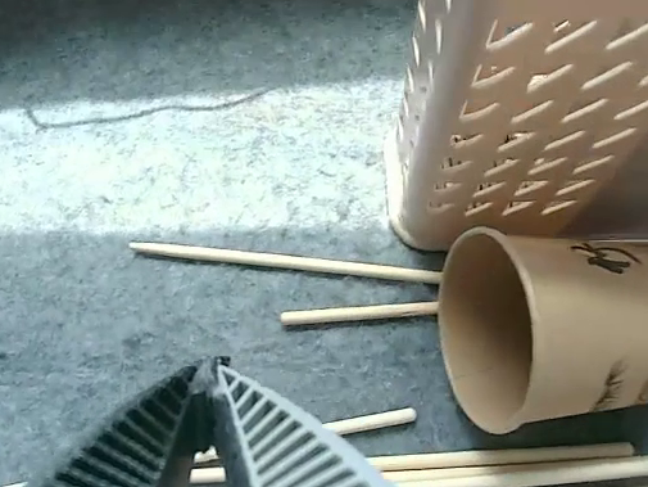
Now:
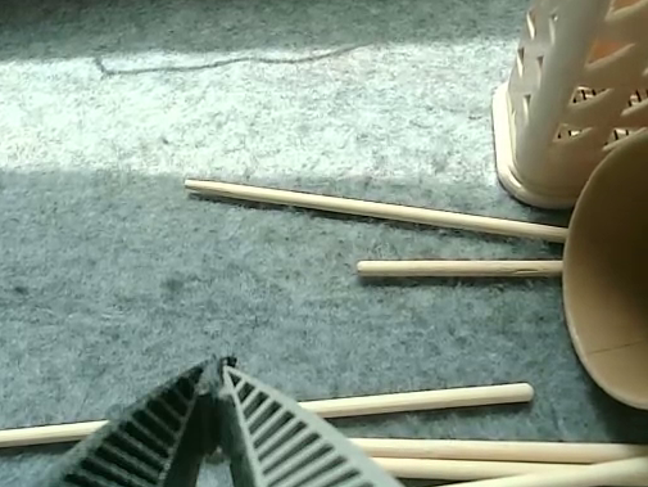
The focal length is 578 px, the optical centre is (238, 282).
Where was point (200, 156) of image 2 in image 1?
[140, 213]
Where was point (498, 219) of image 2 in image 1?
[390, 266]
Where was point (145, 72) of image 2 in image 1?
[76, 125]
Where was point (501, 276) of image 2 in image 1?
[392, 317]
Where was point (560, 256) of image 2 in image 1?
[436, 297]
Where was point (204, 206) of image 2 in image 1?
[149, 264]
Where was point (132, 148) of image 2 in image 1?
[77, 207]
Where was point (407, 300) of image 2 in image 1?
[322, 341]
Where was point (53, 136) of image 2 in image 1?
[1, 198]
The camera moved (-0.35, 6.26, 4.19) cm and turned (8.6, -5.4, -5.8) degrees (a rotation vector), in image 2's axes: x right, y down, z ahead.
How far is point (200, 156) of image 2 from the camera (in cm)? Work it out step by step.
In image 1: (140, 213)
Lens distortion: small
Corrected for the turn = (140, 213) rotated by (-8.6, 5.4, 5.8) degrees = (199, 294)
Parallax in y = 294 - 156 = 138 px
Pixels from centre = 294 - 282 = 12 px
Depth = (focal length * move down - pixels from centre * move ahead) / parallax = (578 * 6.26 - 12 * 4.19) / 138 = (3618.28 - 50.28) / 138 = 3568 / 138 = 25.9 cm
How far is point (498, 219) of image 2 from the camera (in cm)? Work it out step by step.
In image 1: (390, 266)
Lens distortion: small
Corrected for the turn = (390, 266) rotated by (-8.6, 5.4, 5.8) degrees = (448, 373)
Parallax in y = 373 - 219 = 154 px
Pixels from centre = 373 - 282 = 91 px
Depth = (focal length * move down - pixels from centre * move ahead) / parallax = (578 * 6.26 - 91 * 4.19) / 154 = (3618.28 - 381.29) / 154 = 3236.99 / 154 = 21.0 cm
